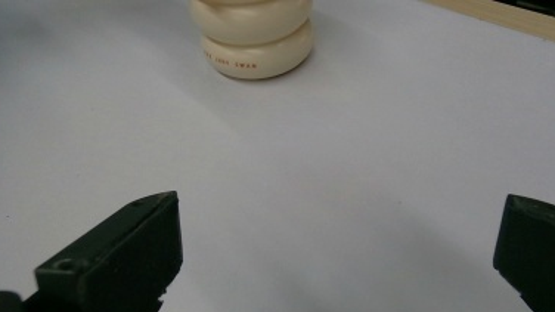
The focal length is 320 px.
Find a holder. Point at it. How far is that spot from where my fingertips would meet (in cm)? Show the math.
Where the fingertips would meet: at (330, 196), depth: about 11.2 cm
Holder: at (253, 37), depth: about 24.6 cm
Ahead = object depth - fingertip depth = 24.6 - 11.2 = 13.4 cm
Right of the fingertips: about -4.9 cm
Down from the fingertips: about -11.4 cm
Total distance = sqrt(ahead^2 + right^2 + down^2) = sqrt(13.4^2 + (-4.9)^2 + (-11.4)^2) = 18.3 cm
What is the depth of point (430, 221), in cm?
19.3
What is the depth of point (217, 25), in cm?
24.2
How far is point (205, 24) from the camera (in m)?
0.247
